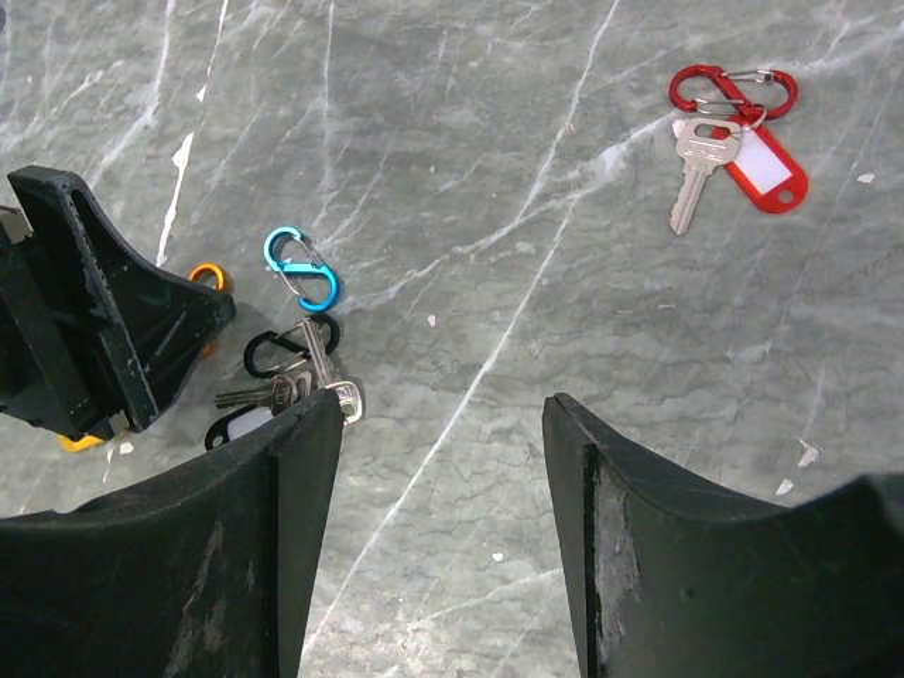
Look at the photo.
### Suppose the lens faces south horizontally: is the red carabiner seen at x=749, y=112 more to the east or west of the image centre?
west

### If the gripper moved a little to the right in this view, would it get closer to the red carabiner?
yes

